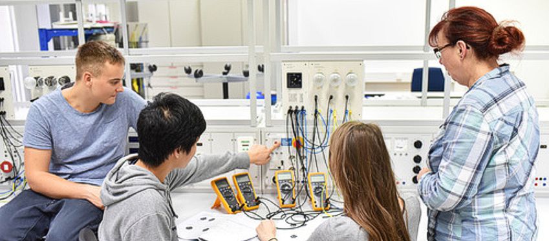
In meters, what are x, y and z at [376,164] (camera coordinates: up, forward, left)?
(-0.12, 1.20, -0.28)

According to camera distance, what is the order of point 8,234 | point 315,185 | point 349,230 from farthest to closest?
point 315,185, point 8,234, point 349,230

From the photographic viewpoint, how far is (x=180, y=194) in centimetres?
219

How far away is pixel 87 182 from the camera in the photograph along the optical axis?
188 centimetres

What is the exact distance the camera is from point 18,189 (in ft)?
7.32

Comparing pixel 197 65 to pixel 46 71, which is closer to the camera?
pixel 46 71

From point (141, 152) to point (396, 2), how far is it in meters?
4.65

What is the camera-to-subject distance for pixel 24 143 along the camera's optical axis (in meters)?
1.82

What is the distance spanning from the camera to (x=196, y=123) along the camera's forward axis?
1.28 metres

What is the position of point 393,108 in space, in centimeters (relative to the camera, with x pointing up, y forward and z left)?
(7, 250, -69)

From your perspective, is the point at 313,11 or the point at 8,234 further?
the point at 313,11

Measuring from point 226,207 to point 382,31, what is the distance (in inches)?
159

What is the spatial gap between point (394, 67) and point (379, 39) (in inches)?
16.2

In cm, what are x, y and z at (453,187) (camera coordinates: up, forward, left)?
(-19, 126, -52)

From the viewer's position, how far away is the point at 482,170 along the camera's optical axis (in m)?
1.24

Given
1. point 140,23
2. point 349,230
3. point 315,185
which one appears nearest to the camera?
point 349,230

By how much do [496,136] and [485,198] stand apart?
0.65ft

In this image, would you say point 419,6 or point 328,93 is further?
point 419,6

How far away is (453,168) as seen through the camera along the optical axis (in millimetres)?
1248

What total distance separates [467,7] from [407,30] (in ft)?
13.8

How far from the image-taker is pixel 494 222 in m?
1.29

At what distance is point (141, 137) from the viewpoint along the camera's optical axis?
1.23m

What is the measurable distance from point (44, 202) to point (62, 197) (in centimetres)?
7
